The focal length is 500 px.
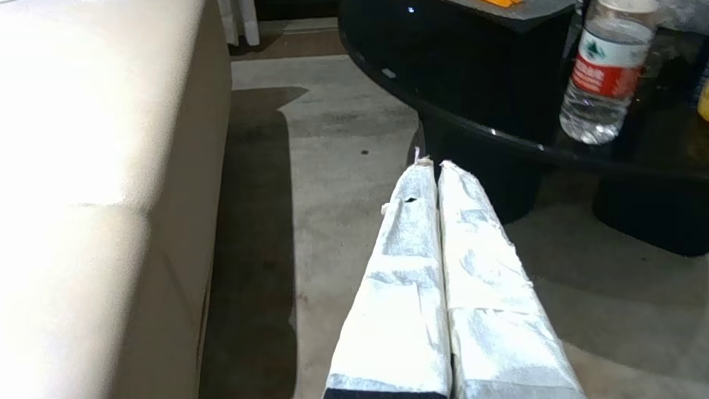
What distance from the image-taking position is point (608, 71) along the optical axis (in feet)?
1.606

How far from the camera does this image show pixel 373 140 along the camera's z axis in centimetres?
134.3

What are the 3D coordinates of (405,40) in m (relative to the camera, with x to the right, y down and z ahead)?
(0.081, -0.247, 0.778)

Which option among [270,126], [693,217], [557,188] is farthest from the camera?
[270,126]

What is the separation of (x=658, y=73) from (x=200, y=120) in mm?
685

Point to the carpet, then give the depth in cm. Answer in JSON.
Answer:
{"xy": [664, 352], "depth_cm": 80.9}

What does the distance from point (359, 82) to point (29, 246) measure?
1.232 m

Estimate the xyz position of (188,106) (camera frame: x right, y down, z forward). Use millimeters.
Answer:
(-235, -131, 727)

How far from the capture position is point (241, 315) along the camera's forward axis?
927mm

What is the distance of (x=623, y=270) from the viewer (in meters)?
0.949

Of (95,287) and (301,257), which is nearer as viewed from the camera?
(95,287)

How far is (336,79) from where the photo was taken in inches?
63.31

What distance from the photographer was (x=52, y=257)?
1.466 ft

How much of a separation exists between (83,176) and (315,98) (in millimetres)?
1038

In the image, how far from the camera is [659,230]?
3.239ft

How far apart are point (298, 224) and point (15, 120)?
1.895 ft

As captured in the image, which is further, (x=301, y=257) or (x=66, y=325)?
(x=301, y=257)

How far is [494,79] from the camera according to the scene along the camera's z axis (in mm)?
681
